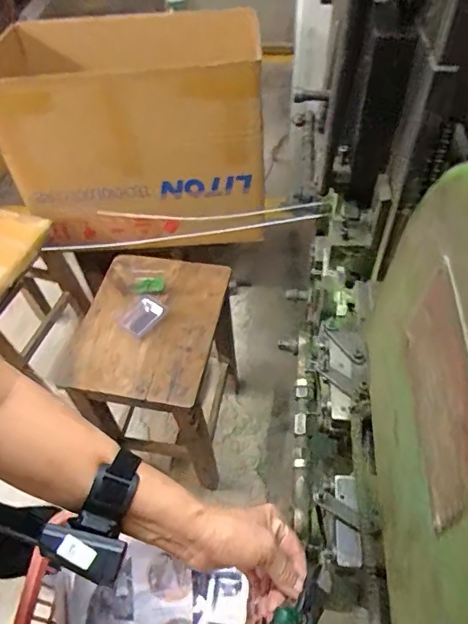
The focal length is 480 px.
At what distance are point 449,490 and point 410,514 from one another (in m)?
0.06

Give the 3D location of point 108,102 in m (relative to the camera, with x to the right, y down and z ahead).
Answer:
(-0.288, -0.479, 1.109)

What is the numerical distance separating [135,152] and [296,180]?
0.99m

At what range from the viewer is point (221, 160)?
3.769ft

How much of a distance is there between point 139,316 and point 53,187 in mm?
514

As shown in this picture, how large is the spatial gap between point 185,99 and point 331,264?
615 millimetres

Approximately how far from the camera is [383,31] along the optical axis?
51.1cm

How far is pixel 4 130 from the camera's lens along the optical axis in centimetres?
114.1

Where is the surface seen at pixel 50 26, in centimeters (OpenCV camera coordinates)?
(-47.7, -74.1, 126.0)

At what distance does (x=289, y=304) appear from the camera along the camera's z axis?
1538 mm

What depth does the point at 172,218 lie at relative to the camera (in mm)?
1232

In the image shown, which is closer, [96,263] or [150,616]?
[150,616]

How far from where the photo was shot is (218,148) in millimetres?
1129

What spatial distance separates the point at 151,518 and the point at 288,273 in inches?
49.80

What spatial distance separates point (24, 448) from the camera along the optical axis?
0.39 m

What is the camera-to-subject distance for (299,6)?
1.28 meters

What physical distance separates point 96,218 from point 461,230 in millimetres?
1131

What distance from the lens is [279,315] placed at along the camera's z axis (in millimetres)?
1555

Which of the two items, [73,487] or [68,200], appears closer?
[73,487]

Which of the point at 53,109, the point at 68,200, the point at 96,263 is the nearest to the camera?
the point at 53,109

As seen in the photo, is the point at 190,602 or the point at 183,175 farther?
the point at 183,175

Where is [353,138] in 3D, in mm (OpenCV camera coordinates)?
(152, -220, 609)

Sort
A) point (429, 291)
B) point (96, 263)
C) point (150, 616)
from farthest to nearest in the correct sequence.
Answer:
point (96, 263) > point (150, 616) > point (429, 291)
